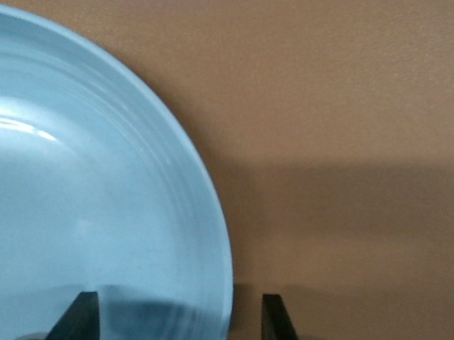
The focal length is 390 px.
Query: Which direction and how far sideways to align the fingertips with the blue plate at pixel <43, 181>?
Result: left: 0.054 metres
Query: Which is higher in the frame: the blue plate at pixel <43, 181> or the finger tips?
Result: the blue plate at pixel <43, 181>
